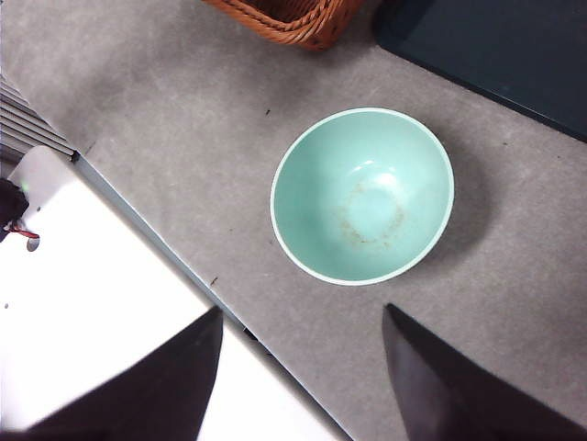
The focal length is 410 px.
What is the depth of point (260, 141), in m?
0.37
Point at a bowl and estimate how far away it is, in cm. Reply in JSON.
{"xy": [362, 195], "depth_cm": 32.3}
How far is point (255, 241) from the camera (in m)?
0.35
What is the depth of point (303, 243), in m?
0.29
